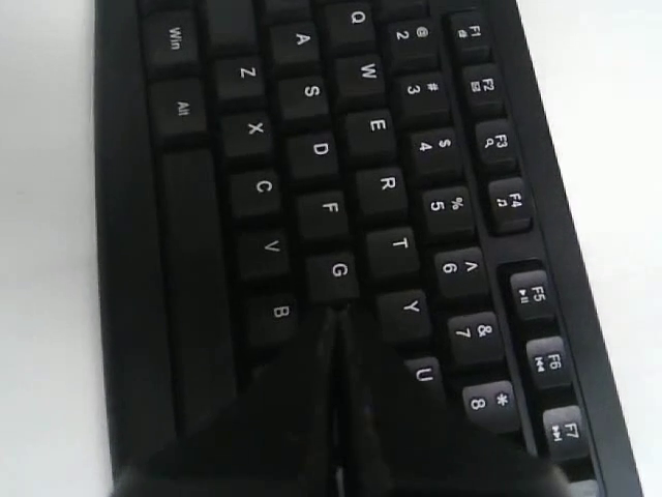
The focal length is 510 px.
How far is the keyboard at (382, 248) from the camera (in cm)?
15.5
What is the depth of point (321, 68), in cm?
16.5
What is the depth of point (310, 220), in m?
0.153
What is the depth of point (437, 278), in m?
0.150
